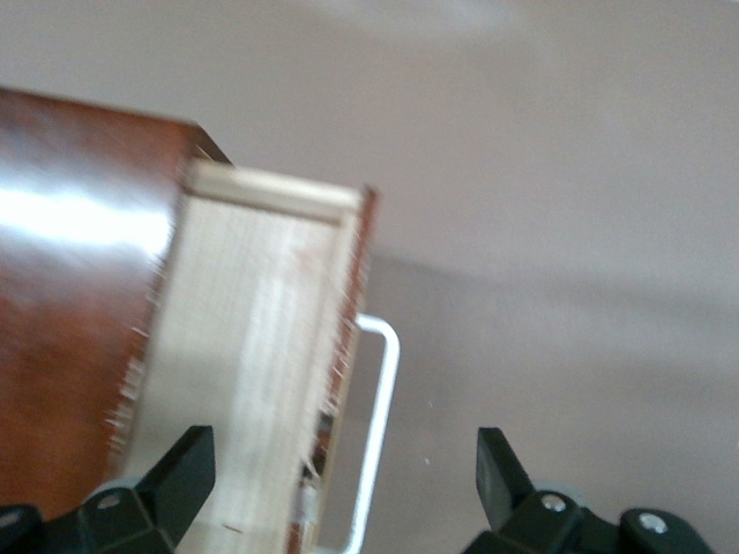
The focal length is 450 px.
On which side, left or right, of the fingers is the handle at x=380, y=427? Answer: right
how far in front of the tool tip is the handle at x=380, y=427, along the approach
Give it in millimeters. Just the number. Answer: 267
